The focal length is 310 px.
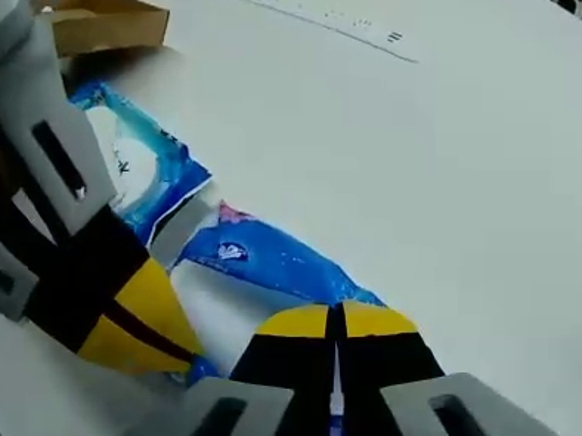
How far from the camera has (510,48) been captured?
11.80 inches

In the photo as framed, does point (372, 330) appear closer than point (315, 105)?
Yes

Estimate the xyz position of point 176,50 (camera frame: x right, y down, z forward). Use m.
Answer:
(-0.138, -0.182, 0.302)

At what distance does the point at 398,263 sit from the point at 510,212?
0.347 ft

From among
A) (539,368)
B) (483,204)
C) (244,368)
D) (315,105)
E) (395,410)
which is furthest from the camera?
(315,105)

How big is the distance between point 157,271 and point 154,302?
1.2 centimetres

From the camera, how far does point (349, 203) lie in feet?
0.692

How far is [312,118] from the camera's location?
9.66 inches

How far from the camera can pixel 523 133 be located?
0.763ft

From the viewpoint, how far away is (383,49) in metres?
0.289

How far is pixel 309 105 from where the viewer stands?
253 millimetres

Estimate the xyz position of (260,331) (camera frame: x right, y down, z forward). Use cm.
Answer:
(-1.0, 3.5, 9.1)

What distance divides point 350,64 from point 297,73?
0.056m

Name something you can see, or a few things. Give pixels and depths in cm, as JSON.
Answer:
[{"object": "blue packet", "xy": [269, 257], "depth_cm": 14.7}]

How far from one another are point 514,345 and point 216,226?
20.2cm

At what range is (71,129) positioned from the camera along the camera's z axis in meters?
0.075

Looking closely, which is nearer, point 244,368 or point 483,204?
point 244,368

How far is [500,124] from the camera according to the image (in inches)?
9.35
